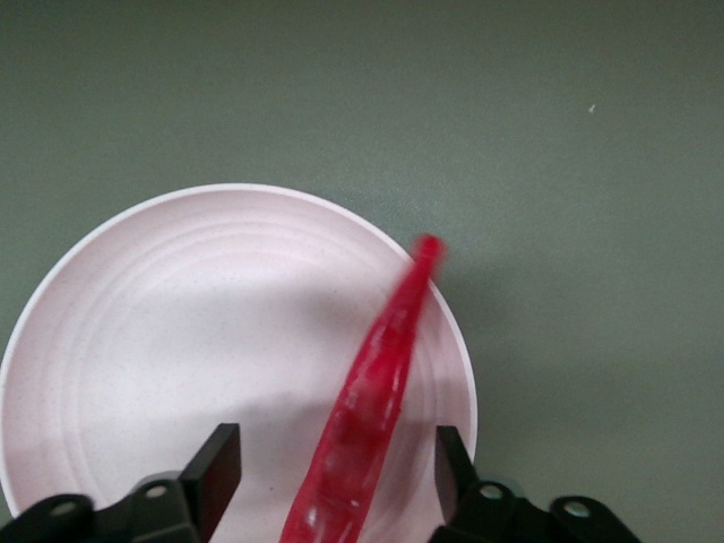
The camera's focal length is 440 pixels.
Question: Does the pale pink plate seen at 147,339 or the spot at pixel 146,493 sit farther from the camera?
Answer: the pale pink plate seen at 147,339

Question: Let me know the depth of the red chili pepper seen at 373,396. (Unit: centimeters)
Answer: 18.7 cm

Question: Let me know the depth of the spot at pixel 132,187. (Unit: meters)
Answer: 0.207 m

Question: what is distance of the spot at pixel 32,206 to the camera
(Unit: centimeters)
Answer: 20.6 cm

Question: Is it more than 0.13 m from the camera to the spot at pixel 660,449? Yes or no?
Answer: yes

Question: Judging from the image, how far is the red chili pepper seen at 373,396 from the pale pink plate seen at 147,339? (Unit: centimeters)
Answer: 10.7 cm

